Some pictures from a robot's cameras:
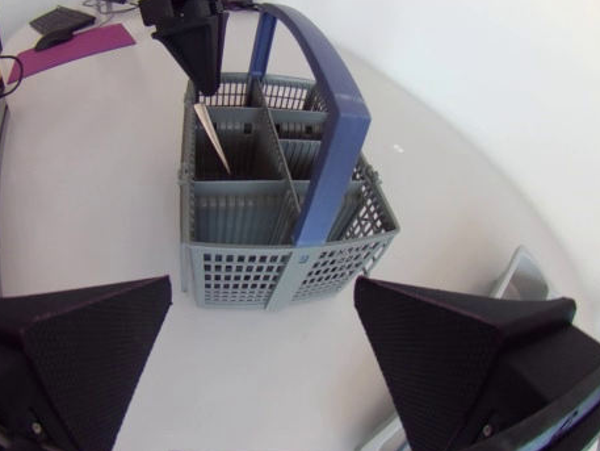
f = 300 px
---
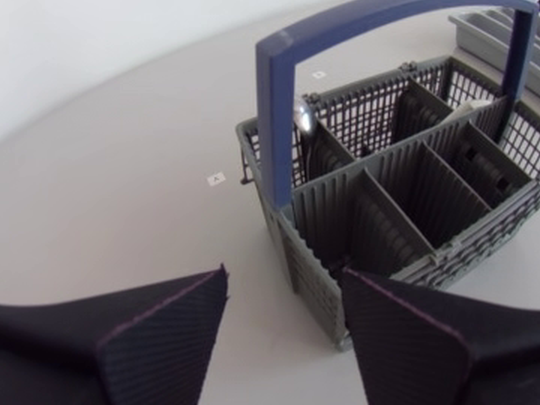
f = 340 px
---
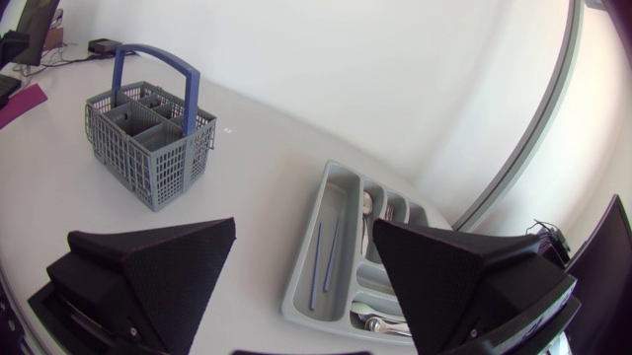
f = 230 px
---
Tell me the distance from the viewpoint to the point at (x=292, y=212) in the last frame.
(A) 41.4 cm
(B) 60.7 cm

A

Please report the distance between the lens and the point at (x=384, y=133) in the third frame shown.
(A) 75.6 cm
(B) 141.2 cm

A

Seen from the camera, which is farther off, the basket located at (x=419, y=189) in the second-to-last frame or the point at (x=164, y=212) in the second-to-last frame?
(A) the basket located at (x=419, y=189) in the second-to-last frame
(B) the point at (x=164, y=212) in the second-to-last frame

B

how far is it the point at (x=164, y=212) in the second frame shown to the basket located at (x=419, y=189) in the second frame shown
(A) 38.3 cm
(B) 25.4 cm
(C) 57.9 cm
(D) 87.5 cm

B

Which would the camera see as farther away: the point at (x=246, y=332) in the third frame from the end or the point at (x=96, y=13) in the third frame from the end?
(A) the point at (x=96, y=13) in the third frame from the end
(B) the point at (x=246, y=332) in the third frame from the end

A

